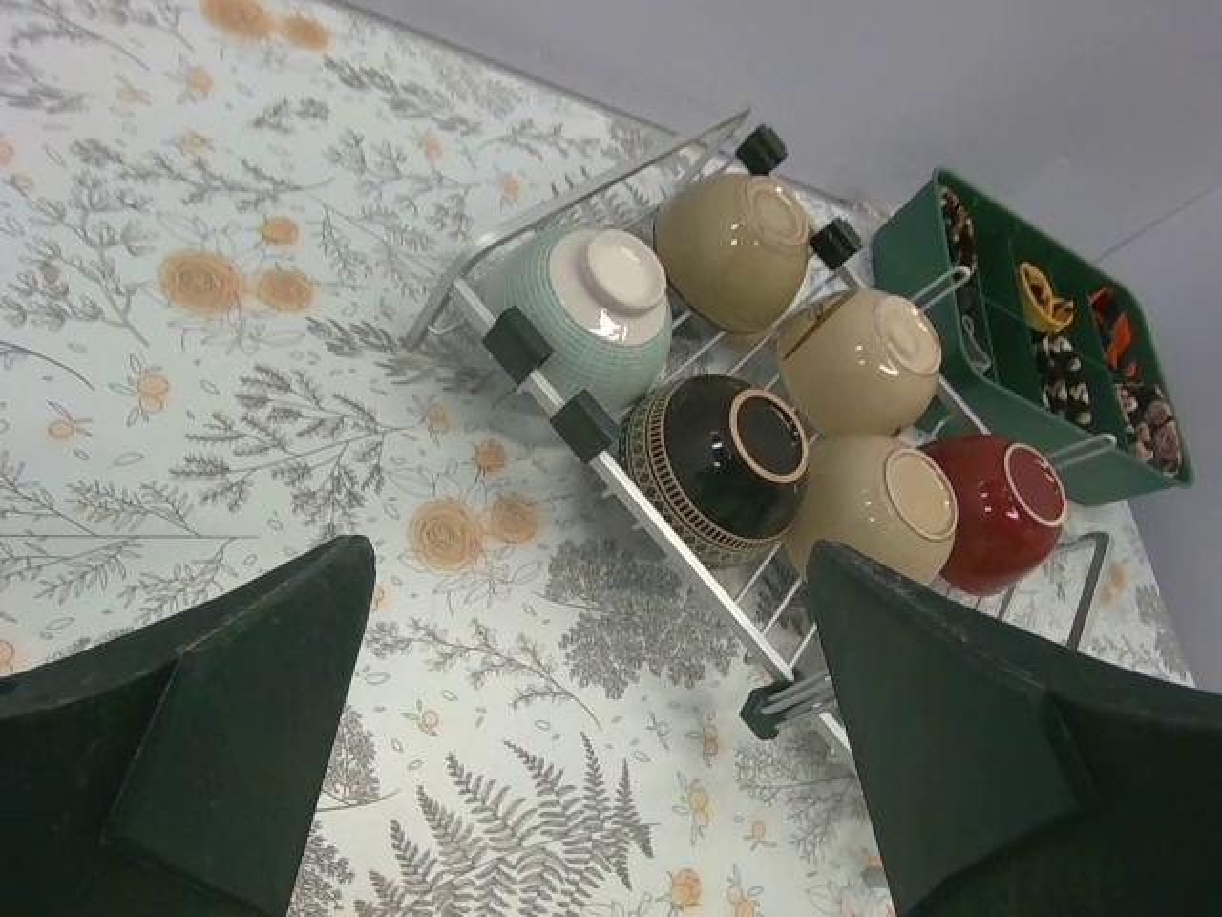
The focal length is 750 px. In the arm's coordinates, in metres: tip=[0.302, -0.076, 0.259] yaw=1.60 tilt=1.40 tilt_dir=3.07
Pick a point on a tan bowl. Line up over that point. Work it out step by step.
Tan bowl: pixel (860, 354)
Going straight down, the gripper lands at: (330, 725)
Gap right in the picture ≈ 0.267 m
Gap up in the picture ≈ 0.233 m
Picture right, in the arm's axes = (cos(yaw), sin(yaw)) = (cos(1.60), sin(1.60)) = (-0.029, 1.000)
Picture up, in the arm's axes = (-sin(yaw), cos(yaw)) = (-1.000, -0.029)
Move = gap right × picture right + gap up × picture up = 0.267 × (-0.029, 1.000) + 0.233 × (-1.000, -0.029) = (-0.241, 0.260) m
Target = tip + move = (0.302, -0.076) + (-0.241, 0.260) = (0.061, 0.184) m
Distance to move = √((-0.241)² + 0.260²) = 0.355 m
Lined up before the move (within 0.02 m)? 0.355 ≥ 0.02, so no
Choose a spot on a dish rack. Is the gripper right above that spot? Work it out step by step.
Dish rack: pixel (799, 698)
Going straight down, the gripper lands at: (330, 725)
Gap right in the picture ≈ 0.205 m
Gap up in the picture ≈ 0.019 m
Picture right, in the arm's axes = (cos(yaw), sin(yaw)) = (cos(1.60), sin(1.60)) = (-0.029, 1.000)
Picture up, in the arm's axes = (-sin(yaw), cos(yaw)) = (-1.000, -0.029)
Move = gap right × picture right + gap up × picture up = 0.205 × (-0.029, 1.000) + 0.019 × (-1.000, -0.029) = (-0.025, 0.204) m
Target = tip + move = (0.302, -0.076) + (-0.025, 0.204) = (0.277, 0.128) m
Distance to move = √((-0.025)² + 0.204²) = 0.206 m
Lined up (within 0.02 m)? 0.206 ≥ 0.02, so no
